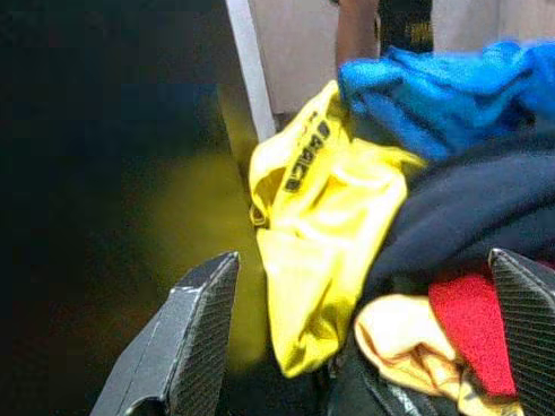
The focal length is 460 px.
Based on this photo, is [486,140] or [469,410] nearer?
[469,410]

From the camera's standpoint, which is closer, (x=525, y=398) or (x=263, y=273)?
(x=525, y=398)

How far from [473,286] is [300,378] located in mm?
132

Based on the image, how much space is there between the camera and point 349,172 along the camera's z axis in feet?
1.189

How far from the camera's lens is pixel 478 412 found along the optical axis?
0.217 m

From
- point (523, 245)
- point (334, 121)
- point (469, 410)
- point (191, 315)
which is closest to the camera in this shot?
point (191, 315)

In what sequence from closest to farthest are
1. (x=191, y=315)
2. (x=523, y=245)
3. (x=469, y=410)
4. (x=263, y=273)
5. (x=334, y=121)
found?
(x=191, y=315) < (x=469, y=410) < (x=523, y=245) < (x=263, y=273) < (x=334, y=121)

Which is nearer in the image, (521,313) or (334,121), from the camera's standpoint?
(521,313)

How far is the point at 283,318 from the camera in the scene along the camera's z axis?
0.313 meters

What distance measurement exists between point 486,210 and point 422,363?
10.1 cm

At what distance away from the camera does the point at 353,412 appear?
25.7 cm

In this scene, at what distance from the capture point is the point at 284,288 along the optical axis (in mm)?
320

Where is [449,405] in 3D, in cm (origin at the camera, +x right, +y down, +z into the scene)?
(9.1, 10.5, 23.8)

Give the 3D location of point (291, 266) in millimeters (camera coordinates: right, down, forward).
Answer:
(10, 41, 325)

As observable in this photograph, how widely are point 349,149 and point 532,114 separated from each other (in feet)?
0.469

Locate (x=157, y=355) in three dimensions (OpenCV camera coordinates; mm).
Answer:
(-19, 24, 76)

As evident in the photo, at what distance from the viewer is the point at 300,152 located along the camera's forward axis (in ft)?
1.242

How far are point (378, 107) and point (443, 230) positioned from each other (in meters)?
0.129

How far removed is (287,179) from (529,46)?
0.240 m

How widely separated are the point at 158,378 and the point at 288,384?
0.276 m

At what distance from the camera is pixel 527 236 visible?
0.893 ft

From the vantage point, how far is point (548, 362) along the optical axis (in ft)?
0.260

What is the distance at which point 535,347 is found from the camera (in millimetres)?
85
